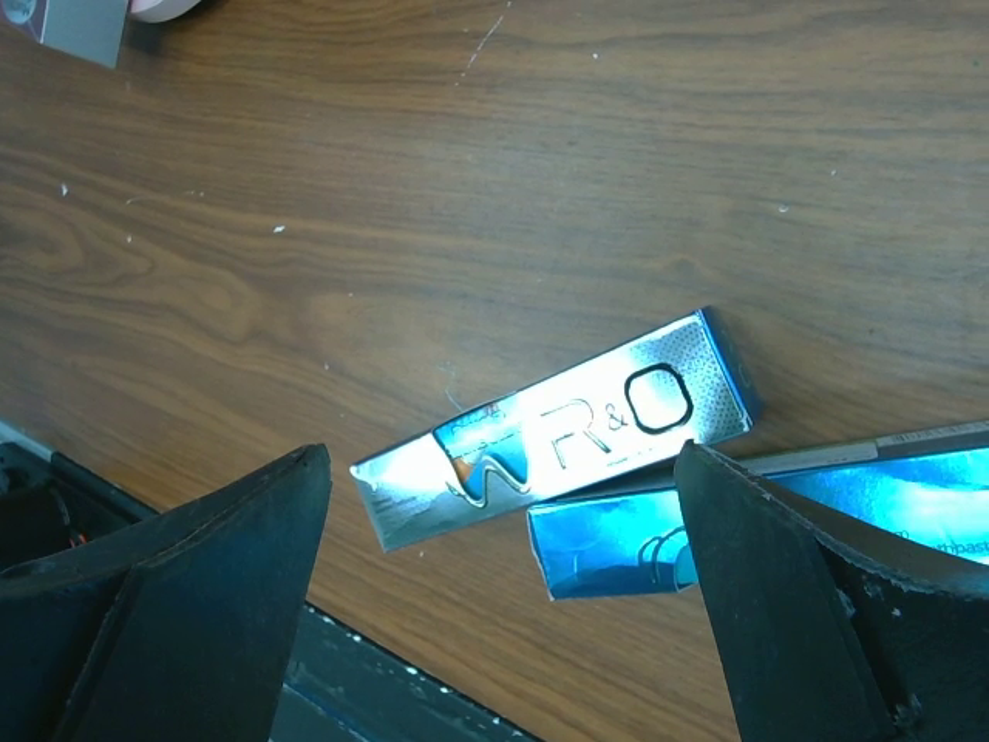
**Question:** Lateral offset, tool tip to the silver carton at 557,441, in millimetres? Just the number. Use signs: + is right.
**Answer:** 22

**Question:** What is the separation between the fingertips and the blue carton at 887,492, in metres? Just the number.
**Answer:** 0.130

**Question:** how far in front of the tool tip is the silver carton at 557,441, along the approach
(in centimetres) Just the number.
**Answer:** 6.0

